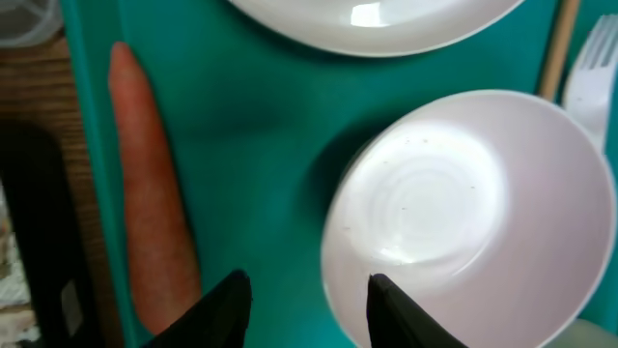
Are both of these false from the camera's view: 'the chopstick at (554, 52) is right of the gripper' and 'the gripper is left of the chopstick at (554, 52)'?
no
Which image half, left or right, should the arm drop a lid in so it shares a side with the chopstick at (554, 52)?
right
